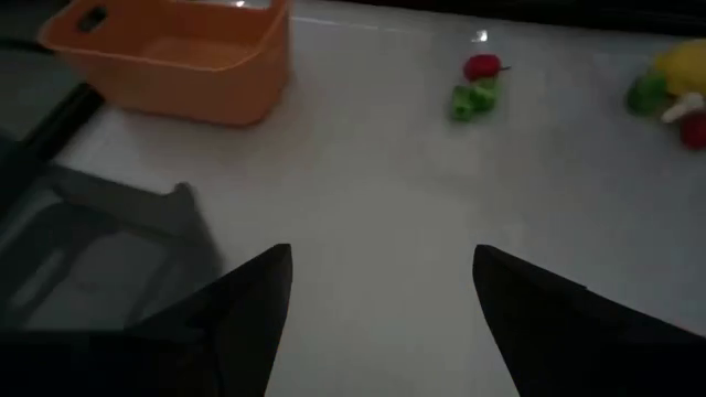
If this photo were rotated 180 degrees, would the red radish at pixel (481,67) end up right of centre?
A) no
B) yes
Answer: A
If the salmon basket at pixel (218,50) swapped spots with whatever lies at the centre of the frame, would the centre item head left or right?
A) right
B) left
Answer: B
Which half of the photo could be discarded by mistake without losing the part of the salmon basket at pixel (218,50), left or right?
A) right
B) left
Answer: A
